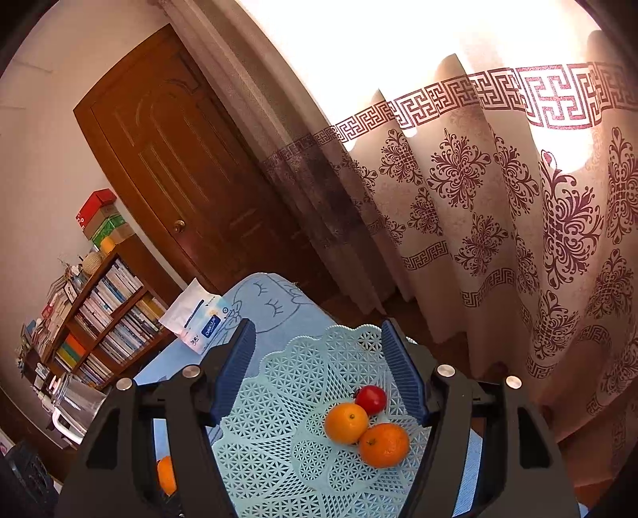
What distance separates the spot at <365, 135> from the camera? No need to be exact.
49 centimeters.
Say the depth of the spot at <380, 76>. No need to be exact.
28 centimeters.
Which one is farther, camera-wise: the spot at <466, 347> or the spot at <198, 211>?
The spot at <198, 211>.
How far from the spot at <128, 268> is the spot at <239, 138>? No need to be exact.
93 centimeters.
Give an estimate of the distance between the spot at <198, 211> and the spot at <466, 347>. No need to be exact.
142 centimeters.
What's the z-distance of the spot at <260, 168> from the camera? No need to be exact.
124 centimeters.
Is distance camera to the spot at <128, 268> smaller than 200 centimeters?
Yep.
